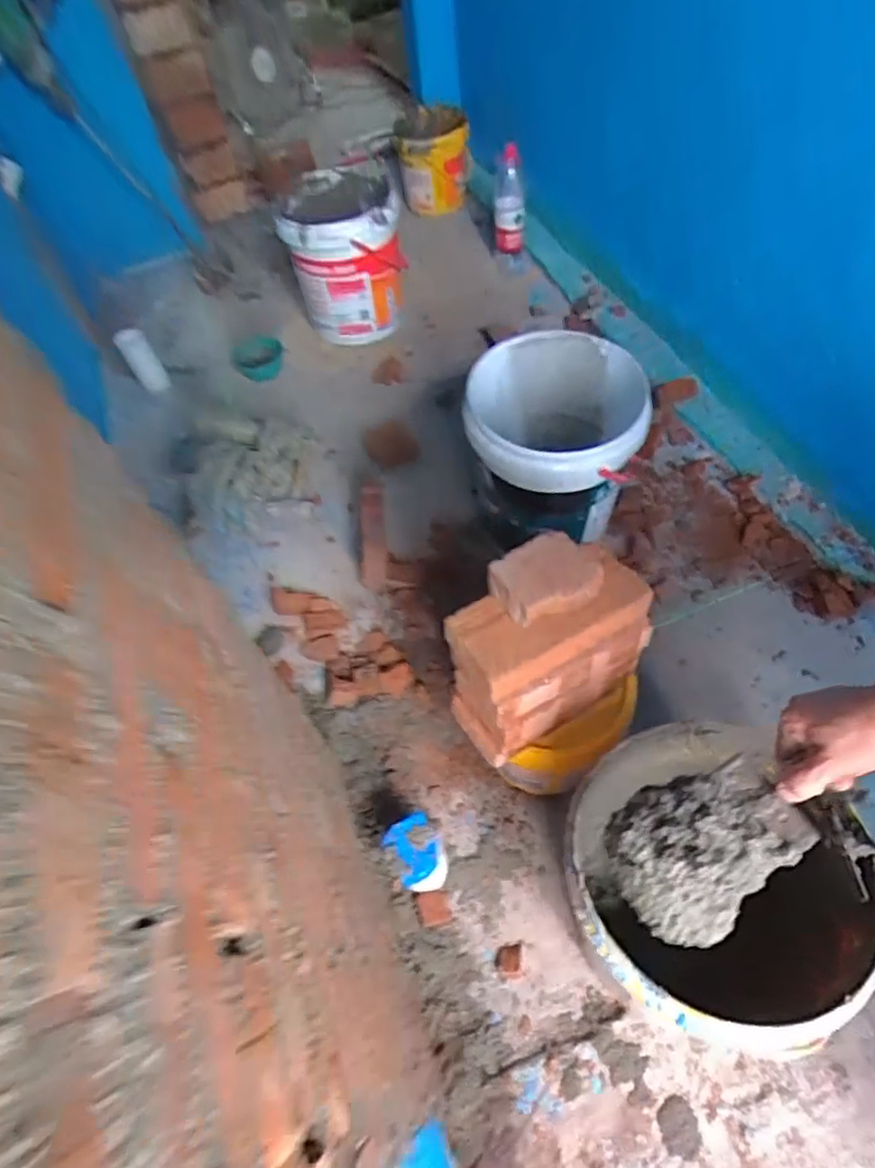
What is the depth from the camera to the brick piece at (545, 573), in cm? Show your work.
Opposite edges: (498, 601), (593, 549)
Actual span across the view: about 12.3 cm
Apparent span = sqrt((593 - 498)^2 + (601 - 549)^2) = 108 px
Focal length: about 620 px
Depth = focal length * actual span / apparent span = 620 * 12.3 / 108 = 70.6 cm
